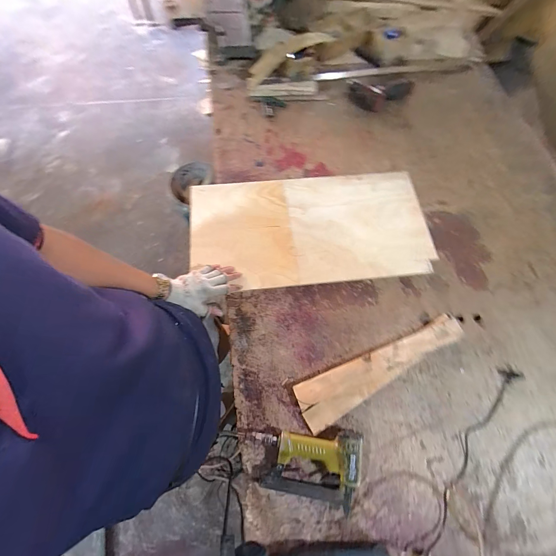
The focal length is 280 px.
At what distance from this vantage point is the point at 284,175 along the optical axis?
82.2 centimetres

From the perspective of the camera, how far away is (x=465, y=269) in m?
0.71

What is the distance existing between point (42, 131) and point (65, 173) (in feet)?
1.24

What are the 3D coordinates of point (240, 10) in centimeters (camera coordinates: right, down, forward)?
(-13.4, -94.7, 97.7)

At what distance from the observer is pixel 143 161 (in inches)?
73.11

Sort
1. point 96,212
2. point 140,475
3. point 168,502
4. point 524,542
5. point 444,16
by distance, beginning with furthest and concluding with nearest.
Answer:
point 96,212 > point 168,502 > point 444,16 > point 524,542 > point 140,475

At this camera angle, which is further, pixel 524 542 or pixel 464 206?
pixel 464 206

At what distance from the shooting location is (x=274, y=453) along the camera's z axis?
55.6 cm

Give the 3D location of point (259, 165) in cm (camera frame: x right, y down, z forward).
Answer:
(-5.6, -34.1, 83.8)

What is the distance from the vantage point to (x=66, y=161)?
169.0 centimetres

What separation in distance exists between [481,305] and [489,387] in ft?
0.62

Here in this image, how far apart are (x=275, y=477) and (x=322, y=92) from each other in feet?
3.61

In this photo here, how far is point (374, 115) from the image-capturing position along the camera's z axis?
878 mm

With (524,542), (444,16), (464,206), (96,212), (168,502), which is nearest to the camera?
(524,542)

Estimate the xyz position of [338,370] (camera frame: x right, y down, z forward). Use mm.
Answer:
(135, 207, 614)

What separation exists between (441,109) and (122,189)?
5.489ft

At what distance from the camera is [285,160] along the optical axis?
0.84 m

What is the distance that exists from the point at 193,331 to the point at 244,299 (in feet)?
0.58

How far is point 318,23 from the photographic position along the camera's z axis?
0.99 m

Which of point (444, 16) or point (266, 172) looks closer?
point (266, 172)

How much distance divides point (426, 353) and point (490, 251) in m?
0.35

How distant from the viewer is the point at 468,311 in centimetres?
67.6

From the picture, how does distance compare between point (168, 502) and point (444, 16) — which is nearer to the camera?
point (444, 16)
